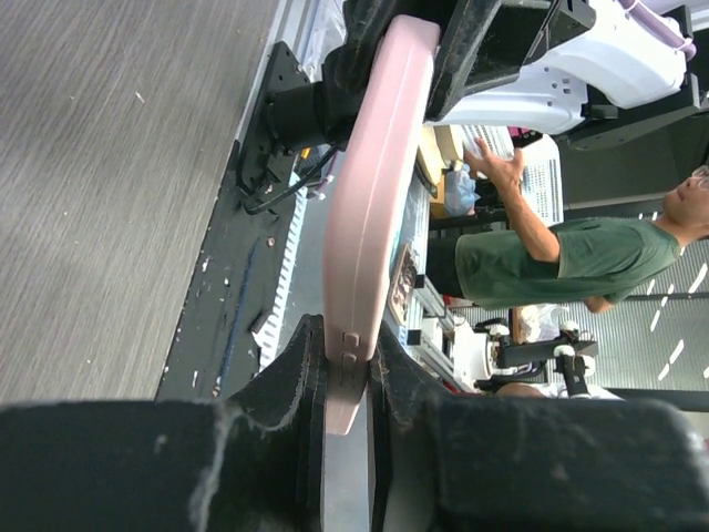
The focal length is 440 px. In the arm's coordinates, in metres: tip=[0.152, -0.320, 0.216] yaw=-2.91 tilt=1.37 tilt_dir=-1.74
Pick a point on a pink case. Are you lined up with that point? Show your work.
Pink case: pixel (368, 200)
Spot straight below the gripper: (21, 341)
Offset right in the image ≈ -0.071 m, after correcting for the viewing angle (in raw pixels, the point is right of the landing spot)
Offset up in the image ≈ 0.011 m
Image right, in the arm's axes = (cos(yaw), sin(yaw)) = (cos(-2.91), sin(-2.91)) = (-0.973, -0.230)
Image up, in the arm's axes = (-sin(yaw), cos(yaw)) = (0.230, -0.973)
Move = offset right × image right + offset up × image up = -0.071 × (-0.973, -0.230) + 0.011 × (0.230, -0.973) = (0.072, 0.006) m
New position = tip + move = (0.152, -0.320) + (0.072, 0.006) = (0.224, -0.314) m
Distance to move = √(0.072² + 0.006²) = 0.072 m
Lined up (within 0.02 m)? 0.072 ≥ 0.02, so no
